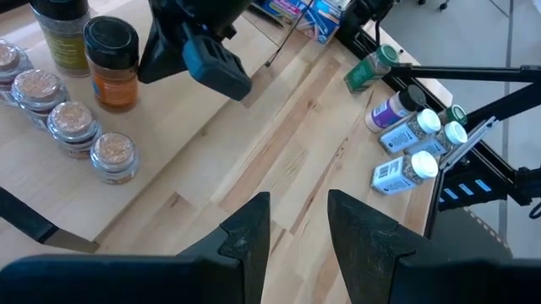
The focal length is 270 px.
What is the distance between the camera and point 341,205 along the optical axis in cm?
8.7

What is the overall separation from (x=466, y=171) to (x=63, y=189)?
863 millimetres

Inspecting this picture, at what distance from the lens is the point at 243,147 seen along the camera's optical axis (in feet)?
1.41

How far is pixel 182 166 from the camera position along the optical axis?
377 mm

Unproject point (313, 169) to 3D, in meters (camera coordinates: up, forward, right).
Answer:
(-0.026, 0.470, 0.070)

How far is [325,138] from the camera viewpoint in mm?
509

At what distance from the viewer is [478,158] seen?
69.3 centimetres

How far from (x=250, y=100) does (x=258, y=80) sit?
4.6cm

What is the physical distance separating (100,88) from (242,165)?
0.21 m

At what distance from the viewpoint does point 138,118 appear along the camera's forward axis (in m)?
0.33

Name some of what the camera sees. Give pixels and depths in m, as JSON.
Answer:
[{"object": "dark-lidded jar", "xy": [62, 29], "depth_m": 0.257}]

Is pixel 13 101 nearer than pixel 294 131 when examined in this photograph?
Yes

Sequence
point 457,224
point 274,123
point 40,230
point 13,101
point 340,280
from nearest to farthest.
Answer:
1. point 40,230
2. point 13,101
3. point 340,280
4. point 274,123
5. point 457,224

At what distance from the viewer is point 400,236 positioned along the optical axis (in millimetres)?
67

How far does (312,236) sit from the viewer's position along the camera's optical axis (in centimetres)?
42.1

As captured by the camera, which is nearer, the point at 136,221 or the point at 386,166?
the point at 136,221

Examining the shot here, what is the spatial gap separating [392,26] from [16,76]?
9.154ft

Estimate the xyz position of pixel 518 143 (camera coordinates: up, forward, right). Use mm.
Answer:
(90, 2203, 2005)
